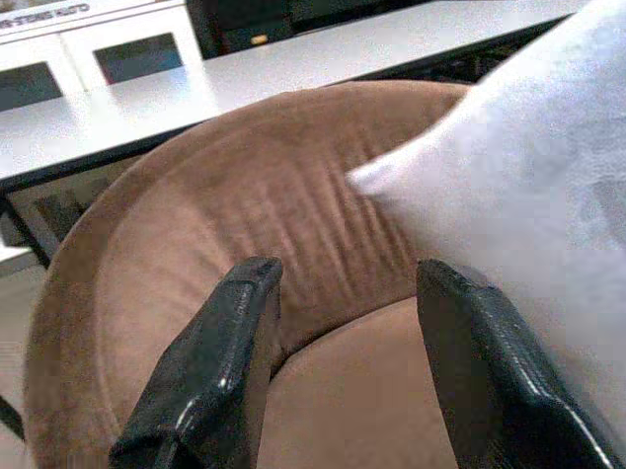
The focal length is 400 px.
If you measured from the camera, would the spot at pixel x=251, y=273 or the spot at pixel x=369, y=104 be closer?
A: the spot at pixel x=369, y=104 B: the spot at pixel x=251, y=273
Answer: B
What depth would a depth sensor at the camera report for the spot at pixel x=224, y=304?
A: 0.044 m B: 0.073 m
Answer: B
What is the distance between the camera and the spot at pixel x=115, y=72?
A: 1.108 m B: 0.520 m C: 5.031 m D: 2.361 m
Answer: A
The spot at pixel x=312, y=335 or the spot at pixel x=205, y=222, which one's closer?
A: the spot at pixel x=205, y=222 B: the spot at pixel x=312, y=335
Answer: A
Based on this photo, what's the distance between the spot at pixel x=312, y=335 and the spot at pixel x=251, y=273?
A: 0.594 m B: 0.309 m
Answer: A
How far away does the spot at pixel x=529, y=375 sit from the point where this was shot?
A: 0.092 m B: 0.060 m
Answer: B
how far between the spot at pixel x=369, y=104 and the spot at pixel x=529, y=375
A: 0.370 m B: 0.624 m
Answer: B
